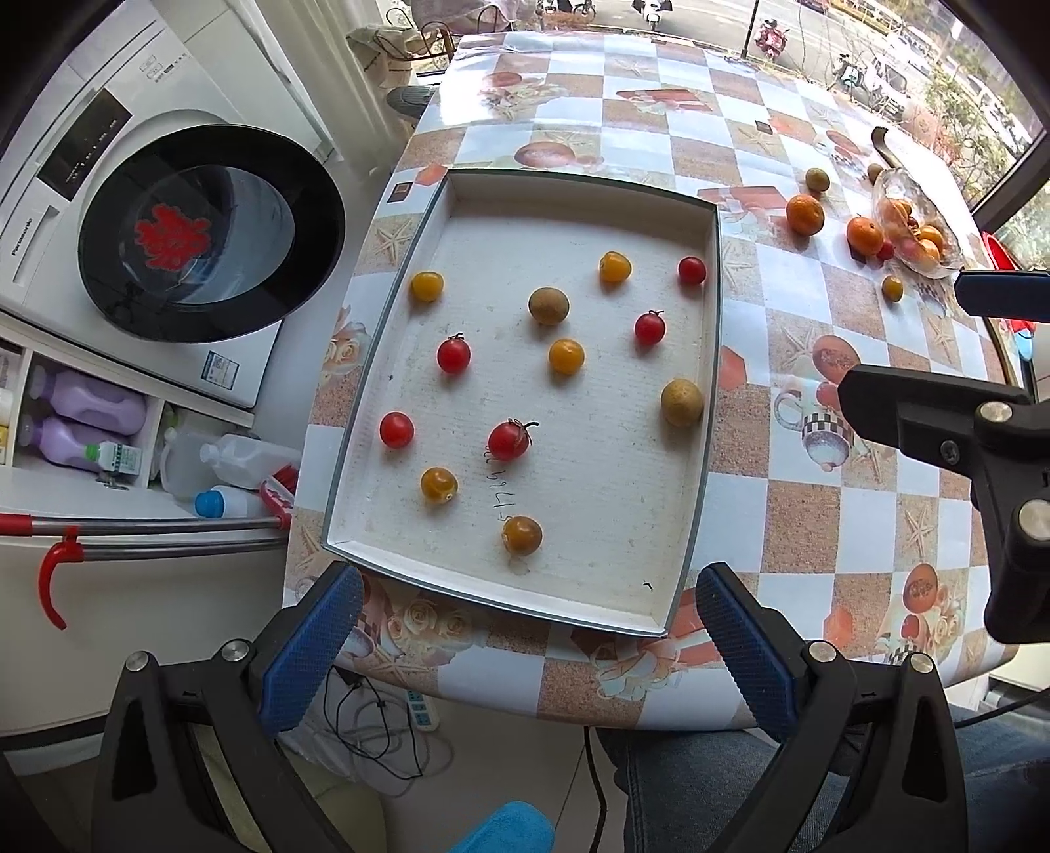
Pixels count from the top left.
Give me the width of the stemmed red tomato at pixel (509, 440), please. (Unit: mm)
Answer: I'd put it at 23 mm.
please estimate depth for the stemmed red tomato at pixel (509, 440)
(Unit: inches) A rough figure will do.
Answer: The camera is 9 in from the stemmed red tomato at pixel (509, 440).
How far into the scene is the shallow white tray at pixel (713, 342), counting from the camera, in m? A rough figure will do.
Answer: Estimated at 0.22 m.
